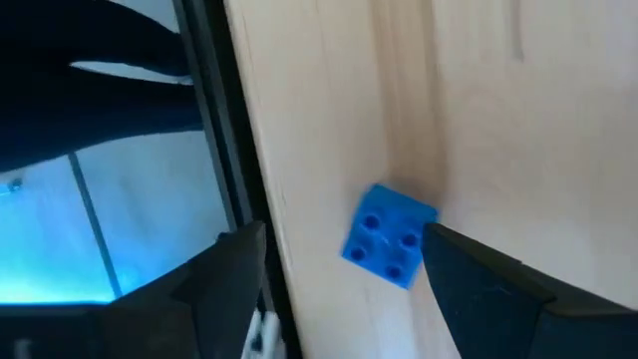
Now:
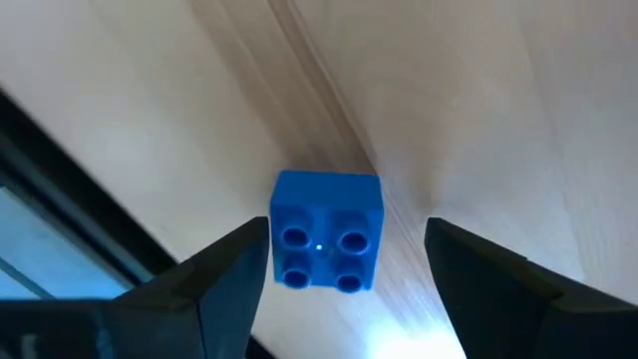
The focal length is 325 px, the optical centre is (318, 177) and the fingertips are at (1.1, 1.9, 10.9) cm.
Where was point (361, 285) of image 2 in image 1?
[402, 277]
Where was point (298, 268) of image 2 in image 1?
[362, 247]
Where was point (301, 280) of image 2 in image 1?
[360, 256]
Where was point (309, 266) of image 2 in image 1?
[370, 249]
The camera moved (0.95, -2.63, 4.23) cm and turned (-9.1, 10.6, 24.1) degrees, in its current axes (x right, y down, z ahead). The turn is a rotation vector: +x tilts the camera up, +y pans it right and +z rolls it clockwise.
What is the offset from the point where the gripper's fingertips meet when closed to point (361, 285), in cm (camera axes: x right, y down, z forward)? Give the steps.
Same point in image 1: (402, 277)
Lens distortion: small
Corrected for the turn = (402, 277) rotated by (9.1, -10.6, -24.1) degrees = (361, 194)
Parallax in y = 194 - 285 = -91 px
Pixels from centre = 194 - 177 = 17 px
Depth = (focal length × move down - pixels from centre × move ahead) / parallax = (325 × (-2.63) - 17 × 4.23) / (-91) = (-854.75 - 71.91) / (-91) = -926.66 / (-91) = 10.2 cm
Right of the camera = (x - centre x) × depth / focal length = (361 - 318) × 10.2 / 325 = 1.3 cm
Down from the camera = (y - centre y) × depth / focal length = (285 - 177) × 10.2 / 325 = 3.4 cm
From the fingertips = (right, down, depth) - fingertips = (1.3, 3.4, 10.2) - (1.1, 1.9, 10.9) = (0.2, 1.5, -0.7) cm
Between the fingers? maybe
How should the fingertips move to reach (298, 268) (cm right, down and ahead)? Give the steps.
Same point in image 1: (362, 247)
Lens distortion: small
Corrected for the turn = (362, 247) rotated by (9.1, -10.6, -24.1) degrees = (316, 184)
Parallax in y = 184 - 268 = -84 px
Pixels from centre = 184 - 177 = 7 px
Depth = (focal length × move down - pixels from centre × move ahead) / parallax = (325 × (-2.63) - 7 × 4.23) / (-84) = (-854.75 - 29.61) / (-84) = -884.36 / (-84) = 10.5 cm
Right of the camera = (x - centre x) × depth / focal length = (298 - 318) × 10.5 / 325 = -0.6 cm
Down from the camera = (y - centre y) × depth / focal length = (268 - 177) × 10.5 / 325 = 2.9 cm
From the fingertips = (right, down, depth) - fingertips = (-0.6, 2.9, 10.5) - (1.1, 1.9, 10.9) = (-1.7, 1.0, -0.4) cm
Between the fingers? yes
